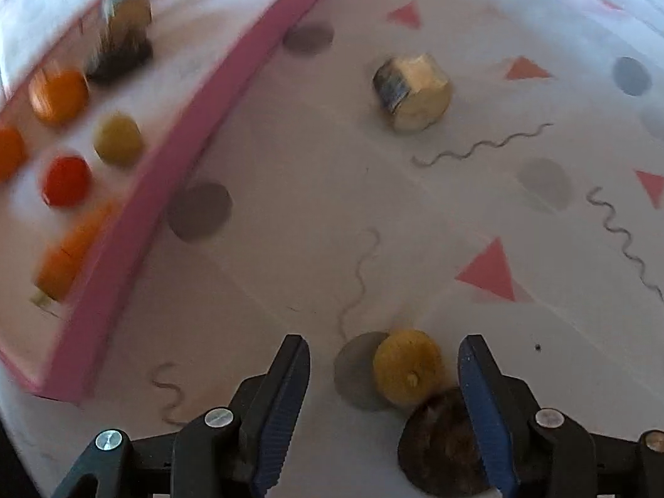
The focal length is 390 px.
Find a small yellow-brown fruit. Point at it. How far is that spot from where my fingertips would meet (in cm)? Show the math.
Where the fingertips would meet: pixel (386, 346), depth ≈ 12.9 cm
Small yellow-brown fruit: pixel (410, 373), depth ≈ 12.6 cm
Ahead = object depth - fingertip depth = 12.6 - 12.9 = -0.3 cm
Right of the fingertips ≈ 0.8 cm
Down from the fingertips ≈ 0.9 cm
Distance = sqrt(ahead^2 + right^2 + down^2) = sqrt((-0.3)^2 + 0.8^2 + 0.9^2) = 1.2 cm
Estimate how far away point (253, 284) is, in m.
0.154
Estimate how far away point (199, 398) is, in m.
0.134
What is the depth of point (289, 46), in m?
0.207
